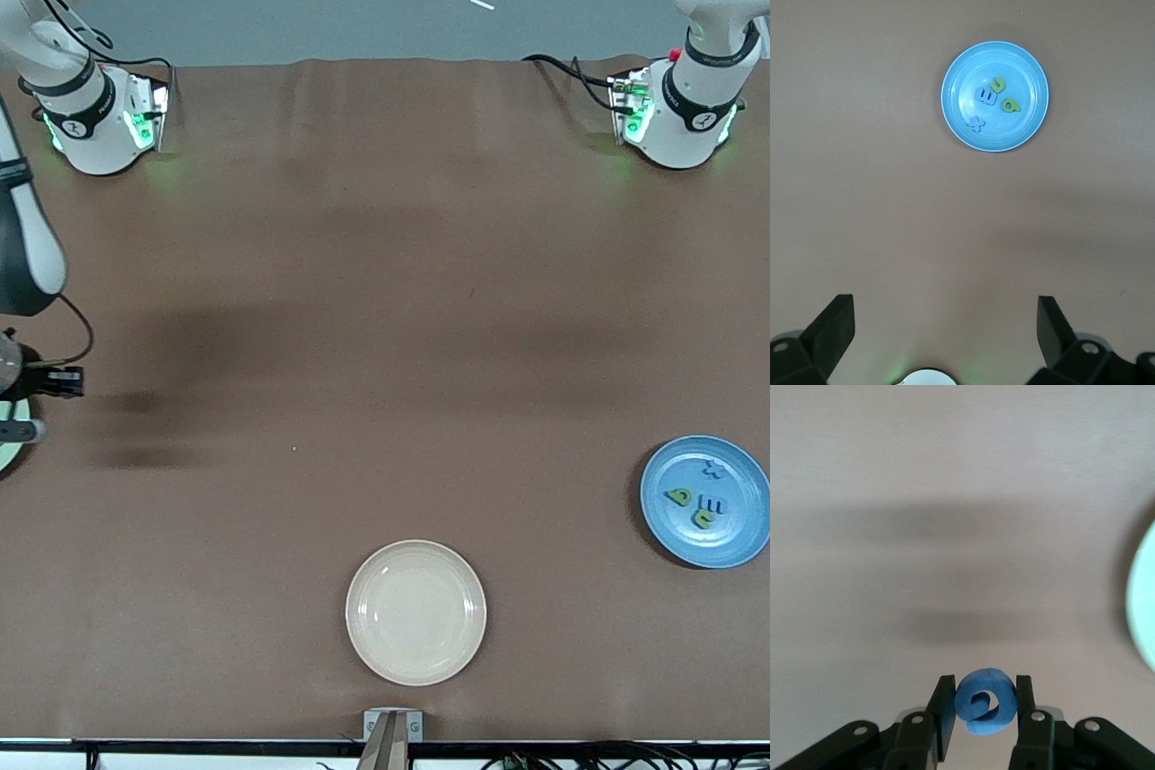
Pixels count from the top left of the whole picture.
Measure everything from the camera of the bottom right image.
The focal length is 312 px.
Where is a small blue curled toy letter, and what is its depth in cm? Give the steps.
Location: (985, 701)
Endpoints: (980, 670), (990, 734)
Size in the image = √((990 − 980)² + (734 − 670)²) = 65 px
Actual size ≈ 3.3 cm
Distance = focal length × actual size ÷ size in the image = 312 × 3.3 ÷ 65 = 15.8 cm
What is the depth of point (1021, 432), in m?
0.225
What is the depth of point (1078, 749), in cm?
10.4
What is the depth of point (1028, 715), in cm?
11.7
